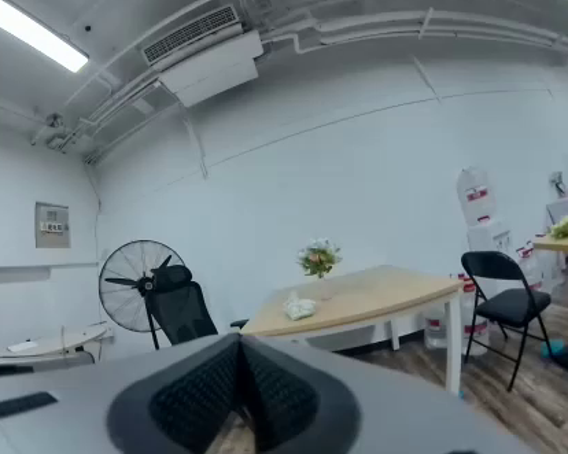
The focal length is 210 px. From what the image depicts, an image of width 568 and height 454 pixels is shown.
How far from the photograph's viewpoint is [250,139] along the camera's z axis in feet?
6.49

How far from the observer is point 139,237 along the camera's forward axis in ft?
6.69

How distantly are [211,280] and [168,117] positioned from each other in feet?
6.76

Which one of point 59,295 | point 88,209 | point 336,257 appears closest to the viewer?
point 336,257

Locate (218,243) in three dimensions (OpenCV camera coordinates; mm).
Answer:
(-622, 157, 1906)

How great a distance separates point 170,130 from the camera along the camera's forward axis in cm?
212.6

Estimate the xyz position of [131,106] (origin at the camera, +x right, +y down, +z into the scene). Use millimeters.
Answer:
(-1793, -1523, 1903)

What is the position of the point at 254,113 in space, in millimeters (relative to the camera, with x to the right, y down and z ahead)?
(-277, -1195, 2008)

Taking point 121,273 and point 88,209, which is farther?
point 88,209

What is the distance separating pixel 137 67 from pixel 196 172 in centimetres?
134.7

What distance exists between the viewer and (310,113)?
6.322 feet

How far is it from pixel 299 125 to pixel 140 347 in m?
3.10

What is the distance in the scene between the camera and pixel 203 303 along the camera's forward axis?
4.679ft

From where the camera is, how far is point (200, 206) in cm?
196.9

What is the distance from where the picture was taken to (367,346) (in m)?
1.65

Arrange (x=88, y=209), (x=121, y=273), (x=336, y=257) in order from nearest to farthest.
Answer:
1. (x=336, y=257)
2. (x=121, y=273)
3. (x=88, y=209)

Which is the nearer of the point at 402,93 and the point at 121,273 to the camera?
the point at 121,273

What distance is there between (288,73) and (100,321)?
3.75m

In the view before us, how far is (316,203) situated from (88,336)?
2.19 metres

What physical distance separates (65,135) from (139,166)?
1053 millimetres

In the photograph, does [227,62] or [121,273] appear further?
[227,62]

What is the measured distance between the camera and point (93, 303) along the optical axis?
181.3 cm

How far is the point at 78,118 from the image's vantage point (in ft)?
4.98
